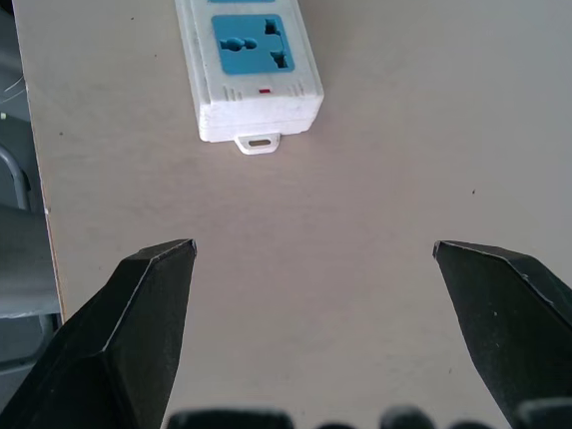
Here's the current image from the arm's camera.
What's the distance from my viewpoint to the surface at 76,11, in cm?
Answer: Roughly 20.8 cm
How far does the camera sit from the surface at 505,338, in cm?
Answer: Roughly 7.6 cm
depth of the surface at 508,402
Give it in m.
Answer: Roughly 0.075 m
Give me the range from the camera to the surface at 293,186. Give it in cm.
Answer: Roughly 20.8 cm
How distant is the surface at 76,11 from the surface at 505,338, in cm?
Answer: Roughly 24.2 cm
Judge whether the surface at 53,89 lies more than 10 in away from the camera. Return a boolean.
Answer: False
